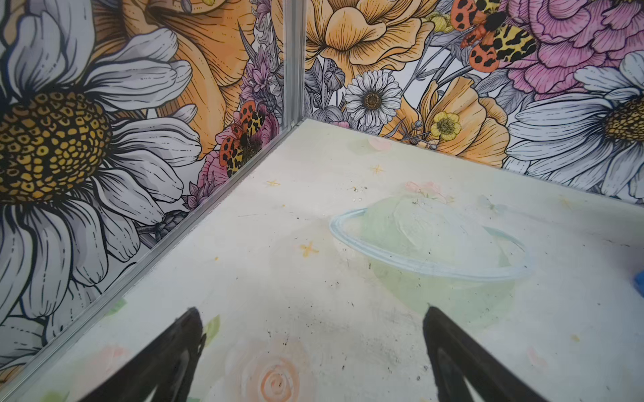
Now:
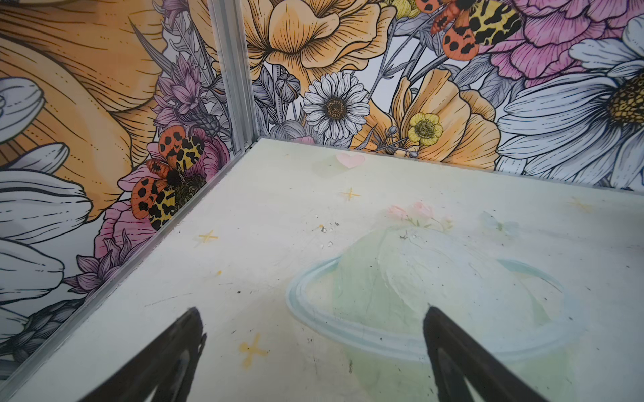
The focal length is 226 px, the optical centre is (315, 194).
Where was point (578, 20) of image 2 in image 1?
[583, 50]
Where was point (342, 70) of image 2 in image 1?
[382, 69]
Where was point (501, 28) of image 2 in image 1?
[519, 49]
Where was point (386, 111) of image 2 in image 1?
[415, 107]
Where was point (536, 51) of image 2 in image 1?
[546, 71]
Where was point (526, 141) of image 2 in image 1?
[531, 146]
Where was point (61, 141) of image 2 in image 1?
[194, 103]
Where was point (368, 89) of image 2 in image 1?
[402, 87]
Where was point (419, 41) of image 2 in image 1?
[449, 52]
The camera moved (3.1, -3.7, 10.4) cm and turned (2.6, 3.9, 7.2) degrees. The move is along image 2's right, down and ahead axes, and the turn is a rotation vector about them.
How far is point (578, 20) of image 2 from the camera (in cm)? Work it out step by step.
In image 1: (583, 50)
Lens distortion: small, but non-square pixels can throw off triangulation
Depth: about 28.8 cm
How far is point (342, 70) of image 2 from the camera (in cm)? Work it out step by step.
In image 1: (382, 69)
Lens distortion: small, but non-square pixels can throw off triangulation
Depth: about 40.2 cm
